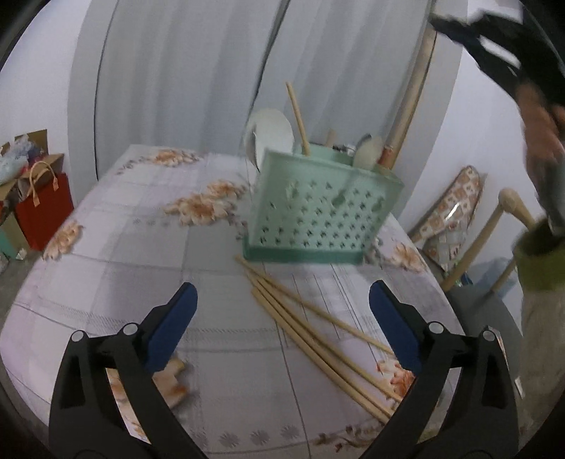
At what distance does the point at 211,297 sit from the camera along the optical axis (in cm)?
21.0

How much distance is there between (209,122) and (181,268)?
3.621ft

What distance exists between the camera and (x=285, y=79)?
1.01 m

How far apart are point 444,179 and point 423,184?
0.23m

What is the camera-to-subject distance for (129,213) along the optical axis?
0.894 ft

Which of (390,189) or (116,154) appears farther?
(116,154)

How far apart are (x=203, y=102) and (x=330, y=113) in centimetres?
77.9

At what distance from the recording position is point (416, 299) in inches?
11.05

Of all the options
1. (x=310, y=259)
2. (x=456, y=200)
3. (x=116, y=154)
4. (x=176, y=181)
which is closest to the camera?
(x=310, y=259)

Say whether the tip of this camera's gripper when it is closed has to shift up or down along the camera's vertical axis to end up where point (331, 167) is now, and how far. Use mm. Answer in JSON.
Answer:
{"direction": "up", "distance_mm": 93}

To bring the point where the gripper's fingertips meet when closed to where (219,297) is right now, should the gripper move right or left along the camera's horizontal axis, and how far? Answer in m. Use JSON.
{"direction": "left", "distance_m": 0.069}

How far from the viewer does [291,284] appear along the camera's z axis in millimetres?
257

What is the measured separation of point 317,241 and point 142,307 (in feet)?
0.73

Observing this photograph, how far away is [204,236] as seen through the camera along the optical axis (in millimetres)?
284

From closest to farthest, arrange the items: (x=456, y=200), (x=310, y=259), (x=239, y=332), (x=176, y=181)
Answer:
(x=239, y=332)
(x=310, y=259)
(x=176, y=181)
(x=456, y=200)

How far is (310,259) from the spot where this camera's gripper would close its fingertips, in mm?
165

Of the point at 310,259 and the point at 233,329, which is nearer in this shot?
the point at 233,329

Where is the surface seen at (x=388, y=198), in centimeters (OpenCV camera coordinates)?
(13.4, -3.3, 25.5)

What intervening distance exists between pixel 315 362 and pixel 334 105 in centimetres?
139.7

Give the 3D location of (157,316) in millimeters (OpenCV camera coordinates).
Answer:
(-51, 37, 70)

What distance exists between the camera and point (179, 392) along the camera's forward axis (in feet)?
0.39

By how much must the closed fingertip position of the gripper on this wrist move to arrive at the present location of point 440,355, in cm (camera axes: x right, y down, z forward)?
(5.1, 0.8, -8.4)

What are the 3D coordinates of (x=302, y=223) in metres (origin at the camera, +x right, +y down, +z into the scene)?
(0.022, -0.001, 0.254)

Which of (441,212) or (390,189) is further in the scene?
(441,212)

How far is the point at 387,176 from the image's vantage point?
0.908ft

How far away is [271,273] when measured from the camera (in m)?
0.26

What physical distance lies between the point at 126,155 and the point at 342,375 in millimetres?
625
